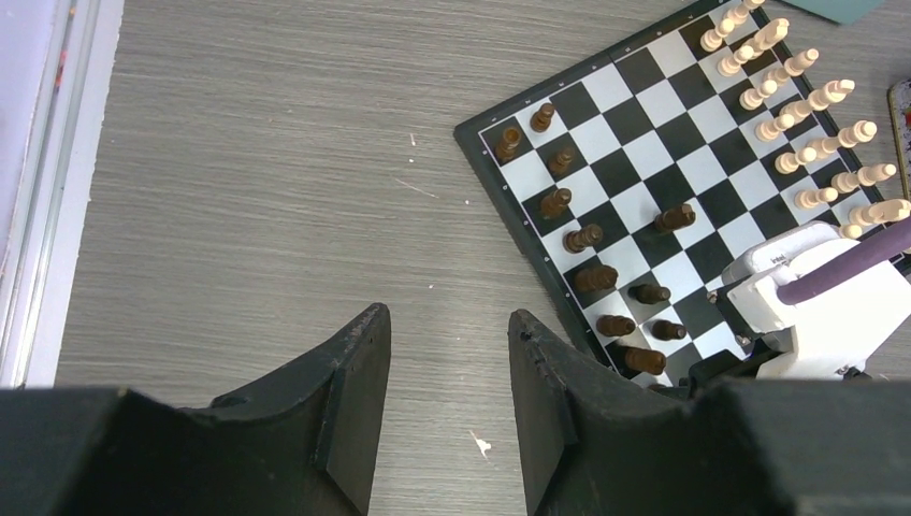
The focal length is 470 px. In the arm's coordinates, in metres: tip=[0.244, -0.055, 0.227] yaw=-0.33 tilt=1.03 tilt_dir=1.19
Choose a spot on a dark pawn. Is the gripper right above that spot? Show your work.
Dark pawn: pixel (678, 217)
Spot straight below the gripper: (429, 326)
Error right in the picture ≈ 0.177 m
Error up in the picture ≈ 0.076 m
Picture right, in the arm's axes = (cos(yaw), sin(yaw)) = (cos(-0.33), sin(-0.33)) = (0.946, -0.324)
Picture up, in the arm's axes = (-sin(yaw), cos(yaw)) = (0.324, 0.946)
Move = error right × picture right + error up × picture up = 0.177 × (0.946, -0.324) + 0.076 × (0.324, 0.946) = (0.192, 0.015) m
Goal = tip + move = (0.244, -0.055) + (0.192, 0.015) = (0.436, -0.040) m
Length of the move = √(0.192² + 0.015²) = 0.193 m
Lined up (within 0.02 m)? 0.193 ≥ 0.02, so no
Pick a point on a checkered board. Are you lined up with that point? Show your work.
Checkered board: pixel (653, 120)
Spot straight below the gripper: (429, 326)
Error right in the picture ≈ 0.179 m
Error up in the picture ≈ 0.163 m
Picture right, in the arm's axes = (cos(yaw), sin(yaw)) = (cos(-0.33), sin(-0.33)) = (0.946, -0.324)
Picture up, in the arm's axes = (-sin(yaw), cos(yaw)) = (0.324, 0.946)
Move = error right × picture right + error up × picture up = 0.179 × (0.946, -0.324) + 0.163 × (0.324, 0.946) = (0.222, 0.096) m
Goal = tip + move = (0.244, -0.055) + (0.222, 0.096) = (0.466, 0.041) m
Length of the move = √(0.222² + 0.096²) = 0.242 m
Lined up (within 0.02 m)? 0.242 ≥ 0.02, so no
